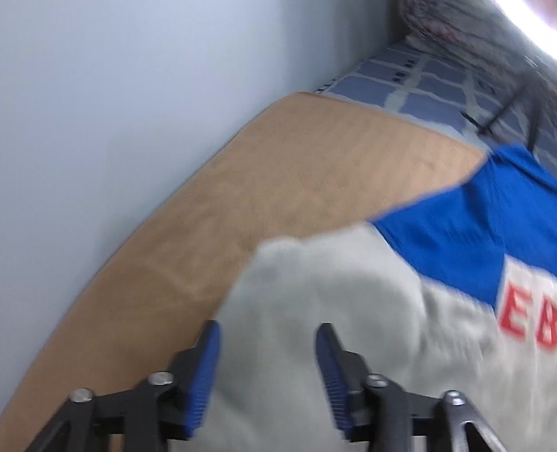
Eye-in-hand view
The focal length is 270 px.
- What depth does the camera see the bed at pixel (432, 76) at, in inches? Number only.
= 18.6
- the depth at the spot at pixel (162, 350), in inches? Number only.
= 7.8
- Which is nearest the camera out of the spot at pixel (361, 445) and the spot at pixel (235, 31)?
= spot at pixel (361, 445)
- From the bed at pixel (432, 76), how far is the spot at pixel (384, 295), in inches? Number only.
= 22.0
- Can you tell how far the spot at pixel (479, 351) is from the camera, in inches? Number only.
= 5.0
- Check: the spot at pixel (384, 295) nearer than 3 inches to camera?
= No.
